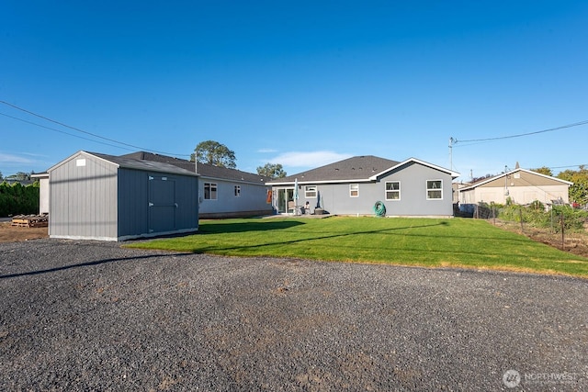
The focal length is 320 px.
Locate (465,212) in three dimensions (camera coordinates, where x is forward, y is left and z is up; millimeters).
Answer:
(28797, -15203, -1467)

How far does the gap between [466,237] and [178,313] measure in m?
9.77

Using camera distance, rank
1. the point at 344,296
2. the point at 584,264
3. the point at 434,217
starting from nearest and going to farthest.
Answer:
the point at 344,296 < the point at 584,264 < the point at 434,217

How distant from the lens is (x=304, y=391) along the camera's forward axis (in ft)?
7.54

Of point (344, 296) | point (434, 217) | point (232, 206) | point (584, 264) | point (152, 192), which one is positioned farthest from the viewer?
point (232, 206)

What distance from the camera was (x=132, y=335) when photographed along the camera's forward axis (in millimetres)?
3229

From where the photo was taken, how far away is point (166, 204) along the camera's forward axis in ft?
38.5

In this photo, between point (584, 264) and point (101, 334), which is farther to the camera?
point (584, 264)

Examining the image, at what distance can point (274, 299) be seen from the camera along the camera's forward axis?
14.2 ft

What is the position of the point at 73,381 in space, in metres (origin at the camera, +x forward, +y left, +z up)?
(2.42, 1.64, -1.38)

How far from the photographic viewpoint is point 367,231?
12438 mm

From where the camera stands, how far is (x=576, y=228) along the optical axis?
13211 mm

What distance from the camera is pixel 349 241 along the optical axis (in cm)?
963

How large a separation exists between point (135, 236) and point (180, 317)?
7839mm

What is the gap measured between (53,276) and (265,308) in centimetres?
404

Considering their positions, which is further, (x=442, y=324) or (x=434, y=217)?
(x=434, y=217)

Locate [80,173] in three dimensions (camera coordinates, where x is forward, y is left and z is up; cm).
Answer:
(1066, 701, 72)

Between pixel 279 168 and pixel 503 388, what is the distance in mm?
66076

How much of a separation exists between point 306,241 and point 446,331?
20.9ft

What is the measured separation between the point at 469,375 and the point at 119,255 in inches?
288

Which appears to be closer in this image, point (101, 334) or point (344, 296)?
point (101, 334)

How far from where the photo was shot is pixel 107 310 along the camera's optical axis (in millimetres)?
3941

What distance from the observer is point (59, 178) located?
11.1 metres
